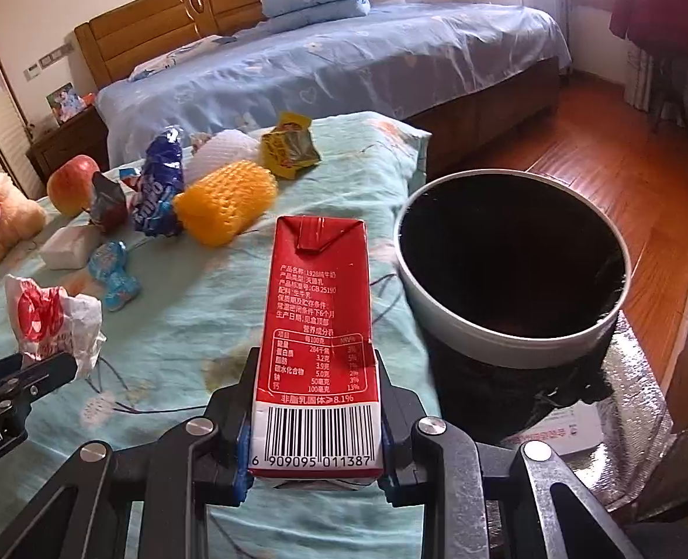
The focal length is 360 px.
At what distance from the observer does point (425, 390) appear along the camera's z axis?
0.186 metres

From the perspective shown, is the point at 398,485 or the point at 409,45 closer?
the point at 398,485

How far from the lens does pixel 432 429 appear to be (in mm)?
79

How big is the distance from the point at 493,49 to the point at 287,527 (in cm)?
126.7

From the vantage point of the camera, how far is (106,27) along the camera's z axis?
1560mm

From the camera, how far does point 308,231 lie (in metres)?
0.123

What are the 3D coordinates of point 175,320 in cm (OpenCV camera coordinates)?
(-11.8, 3.0, 23.3)

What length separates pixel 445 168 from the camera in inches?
42.86

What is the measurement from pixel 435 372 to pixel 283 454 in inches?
6.86

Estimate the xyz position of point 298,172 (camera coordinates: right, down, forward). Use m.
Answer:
(-0.044, -0.107, 0.347)

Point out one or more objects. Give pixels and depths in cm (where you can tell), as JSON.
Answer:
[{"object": "red carton", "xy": [318, 333], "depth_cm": 10.1}, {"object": "bin", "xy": [508, 333]}]

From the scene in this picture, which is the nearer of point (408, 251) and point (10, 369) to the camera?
point (10, 369)

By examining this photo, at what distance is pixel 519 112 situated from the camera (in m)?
1.209

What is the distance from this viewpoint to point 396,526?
0.414 ft

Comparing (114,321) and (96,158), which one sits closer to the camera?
(114,321)

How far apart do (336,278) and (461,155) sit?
1.146 m

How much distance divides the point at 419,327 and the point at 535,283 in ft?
0.687

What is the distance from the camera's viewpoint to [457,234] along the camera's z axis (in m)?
0.344
